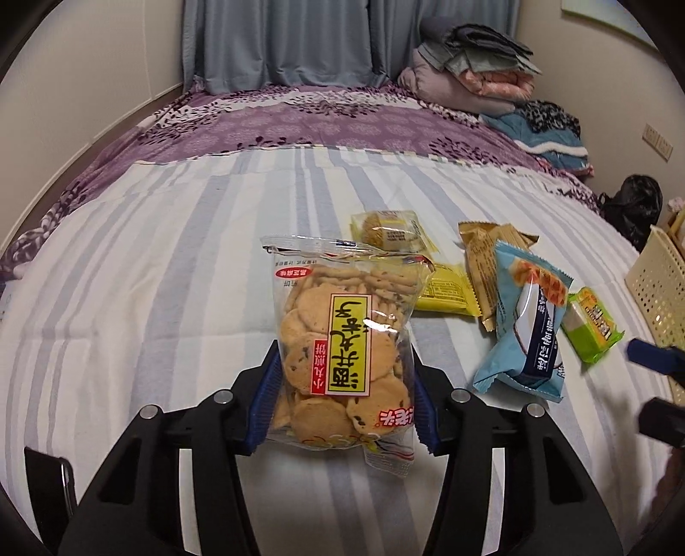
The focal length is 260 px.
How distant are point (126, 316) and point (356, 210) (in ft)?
0.786

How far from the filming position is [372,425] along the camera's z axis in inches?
3.16

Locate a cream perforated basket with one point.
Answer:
(655,282)

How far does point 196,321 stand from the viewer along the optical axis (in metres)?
0.163

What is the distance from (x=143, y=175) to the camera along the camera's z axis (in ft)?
1.381

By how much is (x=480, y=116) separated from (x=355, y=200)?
1177 millimetres

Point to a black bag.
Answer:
(634, 205)

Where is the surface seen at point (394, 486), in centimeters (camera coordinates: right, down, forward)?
(2.9, 10.8, 10.6)

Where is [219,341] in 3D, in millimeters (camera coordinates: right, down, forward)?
(-78, 40, 155)

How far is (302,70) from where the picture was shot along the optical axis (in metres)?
1.003

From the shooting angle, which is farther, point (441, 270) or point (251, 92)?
point (251, 92)

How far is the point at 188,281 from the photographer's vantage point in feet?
0.614

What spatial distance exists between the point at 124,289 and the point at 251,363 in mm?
142

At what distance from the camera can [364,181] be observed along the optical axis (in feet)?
1.068

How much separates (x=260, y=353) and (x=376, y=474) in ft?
0.324

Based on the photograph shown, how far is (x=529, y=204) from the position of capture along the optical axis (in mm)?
337

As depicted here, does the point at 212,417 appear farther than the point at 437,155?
No

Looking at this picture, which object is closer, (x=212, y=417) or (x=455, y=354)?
(x=212, y=417)

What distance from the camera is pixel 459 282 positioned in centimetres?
18.8
